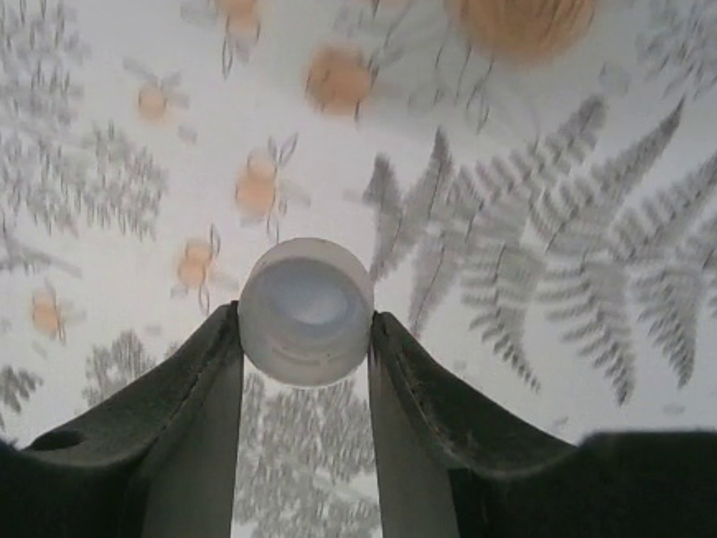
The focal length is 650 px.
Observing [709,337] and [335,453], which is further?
[335,453]

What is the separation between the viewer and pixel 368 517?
0.261 meters

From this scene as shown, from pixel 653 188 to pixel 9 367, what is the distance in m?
0.235

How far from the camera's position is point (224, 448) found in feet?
0.337

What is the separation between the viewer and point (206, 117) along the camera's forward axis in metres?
0.196

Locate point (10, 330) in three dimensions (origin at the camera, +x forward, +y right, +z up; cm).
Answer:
(23.5, -13.0, -2.3)

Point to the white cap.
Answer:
(309,311)

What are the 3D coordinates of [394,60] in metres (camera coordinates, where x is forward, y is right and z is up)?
(0.185, 0.010, 0.060)

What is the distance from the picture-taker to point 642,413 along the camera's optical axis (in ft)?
0.758

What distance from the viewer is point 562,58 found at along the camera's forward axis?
0.598 ft

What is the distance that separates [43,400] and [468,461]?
228 mm

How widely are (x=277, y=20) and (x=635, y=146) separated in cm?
11.0

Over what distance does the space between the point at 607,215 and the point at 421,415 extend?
0.138m

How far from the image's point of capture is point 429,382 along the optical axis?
9.9 cm

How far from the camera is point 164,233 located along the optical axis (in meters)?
0.213

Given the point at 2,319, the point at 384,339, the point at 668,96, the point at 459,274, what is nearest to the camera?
the point at 384,339

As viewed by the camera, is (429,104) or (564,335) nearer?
(429,104)

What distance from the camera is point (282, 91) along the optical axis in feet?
0.626
